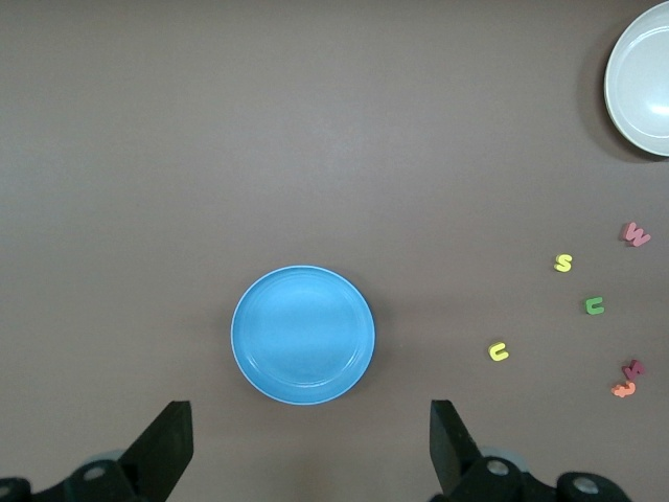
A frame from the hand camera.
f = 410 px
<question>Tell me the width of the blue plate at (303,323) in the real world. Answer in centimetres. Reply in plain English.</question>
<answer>The width across the blue plate at (303,323) works out to 19.7 centimetres.</answer>
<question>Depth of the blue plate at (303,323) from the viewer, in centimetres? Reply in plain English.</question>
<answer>Measured from the camera, the blue plate at (303,323) is 57.4 centimetres away.</answer>
